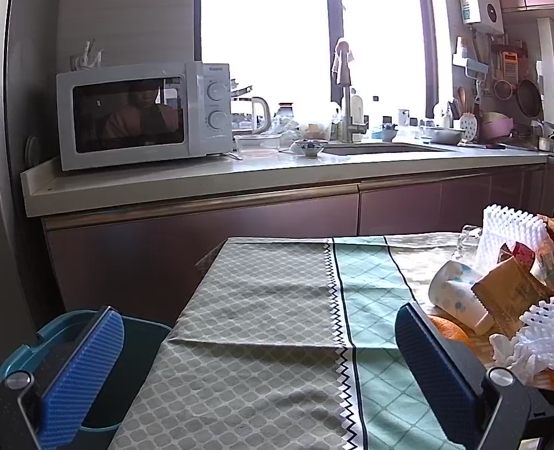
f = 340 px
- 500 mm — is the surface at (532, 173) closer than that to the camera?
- nope
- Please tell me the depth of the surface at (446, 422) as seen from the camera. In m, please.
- 0.071 m
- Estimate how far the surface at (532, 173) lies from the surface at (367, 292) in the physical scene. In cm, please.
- 153.6 cm
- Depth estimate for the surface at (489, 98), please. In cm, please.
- 178.8 cm
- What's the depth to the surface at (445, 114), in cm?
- 170.8 cm
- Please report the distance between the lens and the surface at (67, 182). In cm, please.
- 62.1 cm
